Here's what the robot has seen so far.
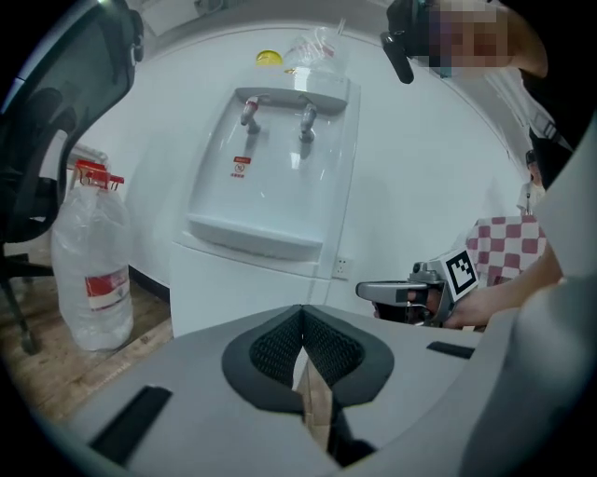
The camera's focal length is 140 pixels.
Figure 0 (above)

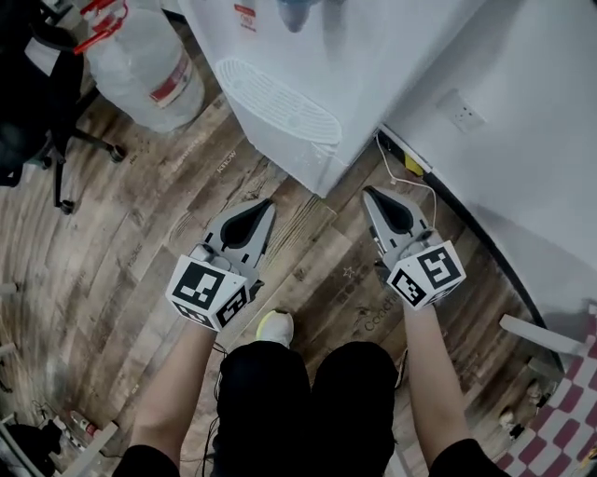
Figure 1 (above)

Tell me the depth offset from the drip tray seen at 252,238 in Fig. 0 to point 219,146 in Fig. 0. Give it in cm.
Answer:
4.1
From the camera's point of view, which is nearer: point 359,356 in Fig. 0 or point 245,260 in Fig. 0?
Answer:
point 359,356 in Fig. 0
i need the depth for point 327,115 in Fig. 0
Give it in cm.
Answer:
23.8
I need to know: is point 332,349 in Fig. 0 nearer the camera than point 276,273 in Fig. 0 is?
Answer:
Yep
